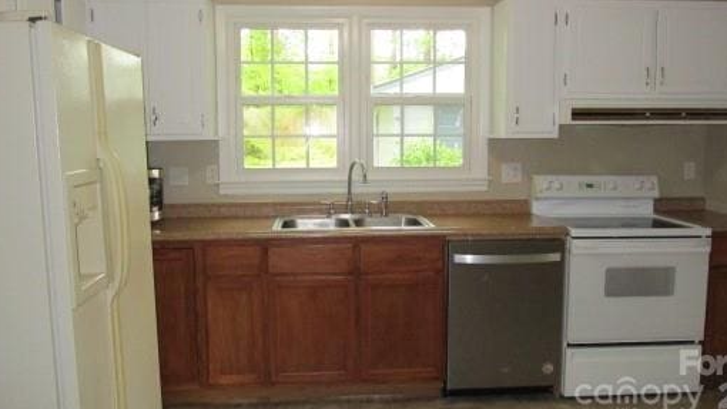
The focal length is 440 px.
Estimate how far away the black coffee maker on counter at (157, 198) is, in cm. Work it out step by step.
Edge pixels: (155, 167), (157, 222)
Physical size ~ 33.0 cm
Size in the image = sqrt((157 - 155)**2 + (222 - 167)**2) = 55 px
Depth = focal length * physical size / size in the image = 440 * 33.0 / 55 = 264.0 cm
